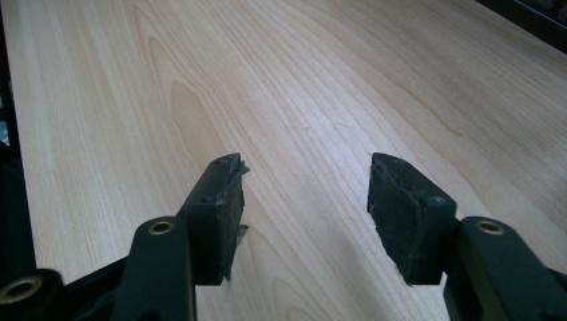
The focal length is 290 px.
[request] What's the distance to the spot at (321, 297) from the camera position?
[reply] The camera is separated from the spot at (321, 297) by 14.3 centimetres.
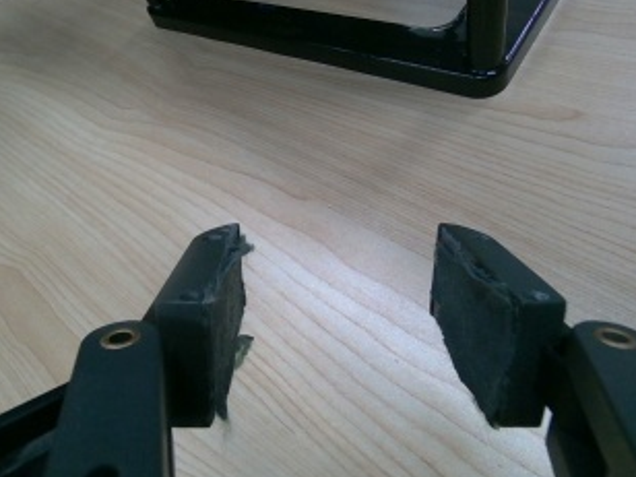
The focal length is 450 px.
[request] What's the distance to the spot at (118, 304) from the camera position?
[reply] The camera is separated from the spot at (118, 304) by 21.8 centimetres.
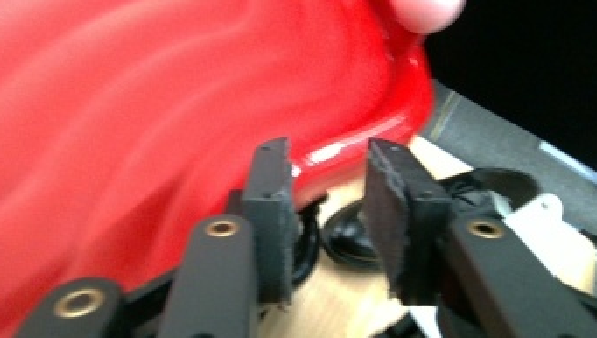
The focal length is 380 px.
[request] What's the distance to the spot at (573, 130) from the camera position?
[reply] The camera is separated from the spot at (573, 130) by 134.3 centimetres.
